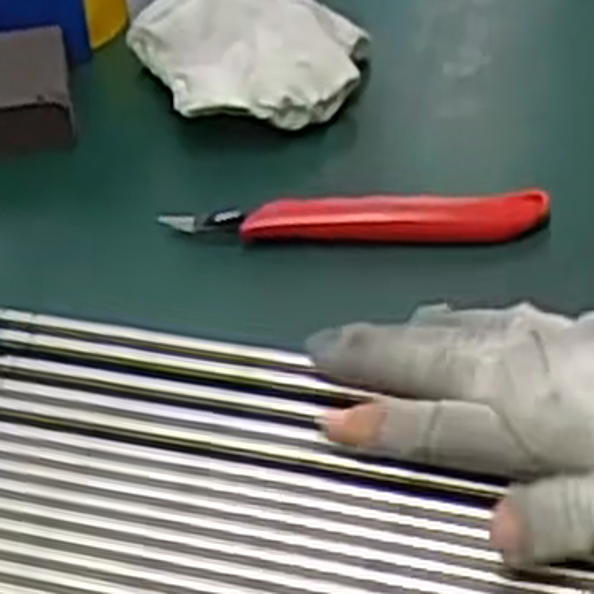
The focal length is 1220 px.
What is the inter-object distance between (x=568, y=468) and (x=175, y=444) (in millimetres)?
134

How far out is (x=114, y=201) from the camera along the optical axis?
0.54 metres

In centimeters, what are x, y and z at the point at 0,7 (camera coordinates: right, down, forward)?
(-14.2, -13.7, 60.2)

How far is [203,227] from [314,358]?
0.10m

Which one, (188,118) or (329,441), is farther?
(188,118)

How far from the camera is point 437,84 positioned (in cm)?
60.0

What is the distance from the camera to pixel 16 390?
43.9cm

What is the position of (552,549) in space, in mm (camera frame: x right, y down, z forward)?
(76, 74, 353)

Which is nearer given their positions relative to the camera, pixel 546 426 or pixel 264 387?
pixel 546 426

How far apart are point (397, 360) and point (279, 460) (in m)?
0.05

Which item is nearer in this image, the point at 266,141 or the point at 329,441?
the point at 329,441

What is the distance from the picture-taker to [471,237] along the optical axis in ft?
1.62

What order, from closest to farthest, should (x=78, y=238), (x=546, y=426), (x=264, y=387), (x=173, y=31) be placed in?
(x=546, y=426) < (x=264, y=387) < (x=78, y=238) < (x=173, y=31)

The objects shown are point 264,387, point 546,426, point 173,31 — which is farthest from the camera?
point 173,31

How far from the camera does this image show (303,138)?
560 mm

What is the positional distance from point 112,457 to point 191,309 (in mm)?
116

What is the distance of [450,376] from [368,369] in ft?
0.10

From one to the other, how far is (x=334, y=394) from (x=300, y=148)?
0.552ft

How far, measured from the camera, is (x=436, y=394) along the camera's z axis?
0.40 m

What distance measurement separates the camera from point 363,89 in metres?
0.60

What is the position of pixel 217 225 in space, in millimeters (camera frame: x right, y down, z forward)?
(-32, -29, 504)

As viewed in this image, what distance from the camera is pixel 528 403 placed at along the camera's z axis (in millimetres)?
379

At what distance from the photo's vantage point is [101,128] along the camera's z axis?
1.846 ft
